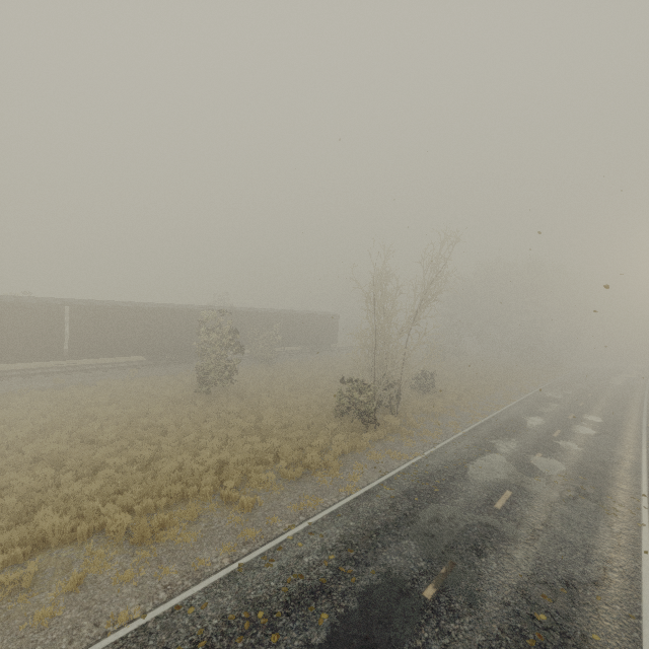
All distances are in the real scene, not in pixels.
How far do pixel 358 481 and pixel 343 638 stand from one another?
20.5 feet

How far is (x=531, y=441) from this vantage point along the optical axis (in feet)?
56.4

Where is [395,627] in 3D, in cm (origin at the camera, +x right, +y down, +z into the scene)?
(145, 615, 659)

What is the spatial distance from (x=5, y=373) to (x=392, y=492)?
24.7 meters

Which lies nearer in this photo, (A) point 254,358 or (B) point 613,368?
(A) point 254,358

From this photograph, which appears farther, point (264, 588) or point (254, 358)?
point (254, 358)

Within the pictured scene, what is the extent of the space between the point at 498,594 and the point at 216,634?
248 inches

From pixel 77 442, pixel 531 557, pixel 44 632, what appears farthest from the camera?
pixel 77 442

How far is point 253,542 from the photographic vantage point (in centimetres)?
893

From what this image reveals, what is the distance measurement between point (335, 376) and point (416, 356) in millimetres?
19657

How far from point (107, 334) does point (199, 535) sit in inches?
733

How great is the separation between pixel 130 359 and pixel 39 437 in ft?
52.0

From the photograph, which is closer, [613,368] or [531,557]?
[531,557]

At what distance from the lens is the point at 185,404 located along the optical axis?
1920 centimetres

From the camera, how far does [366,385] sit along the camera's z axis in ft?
58.4

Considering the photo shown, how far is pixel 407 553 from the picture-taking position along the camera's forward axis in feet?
28.3

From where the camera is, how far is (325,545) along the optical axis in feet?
28.8

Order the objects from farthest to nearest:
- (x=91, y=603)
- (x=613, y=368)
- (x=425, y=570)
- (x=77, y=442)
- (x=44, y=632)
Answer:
1. (x=613, y=368)
2. (x=77, y=442)
3. (x=425, y=570)
4. (x=91, y=603)
5. (x=44, y=632)

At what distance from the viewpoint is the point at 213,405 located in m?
19.4

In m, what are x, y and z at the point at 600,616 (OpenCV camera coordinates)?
(6.23, 6.58, 7.32)
